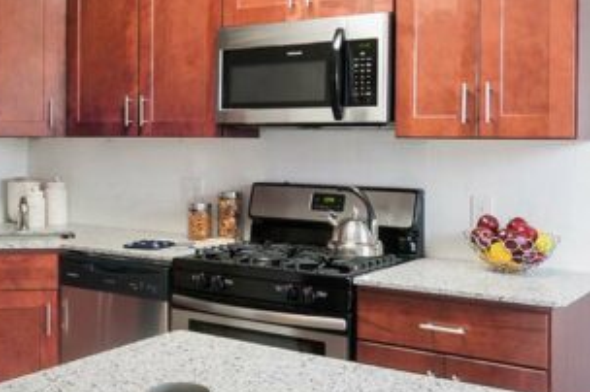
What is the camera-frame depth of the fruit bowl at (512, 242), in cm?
298.4
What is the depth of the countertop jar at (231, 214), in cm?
392.6
